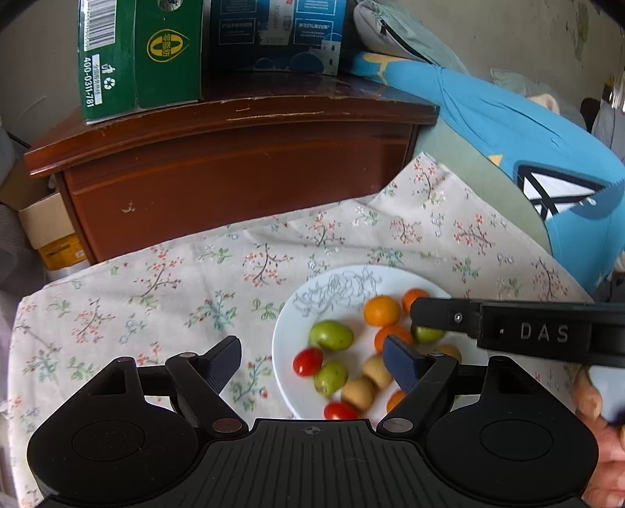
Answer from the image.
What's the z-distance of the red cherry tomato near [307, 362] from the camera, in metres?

0.212

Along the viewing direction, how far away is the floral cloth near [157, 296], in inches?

10.6

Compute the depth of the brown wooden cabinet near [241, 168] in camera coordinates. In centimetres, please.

29.4

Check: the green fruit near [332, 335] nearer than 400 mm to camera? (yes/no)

Yes.

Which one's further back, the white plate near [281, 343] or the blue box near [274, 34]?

blue box

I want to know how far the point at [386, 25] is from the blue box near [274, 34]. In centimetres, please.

18.7

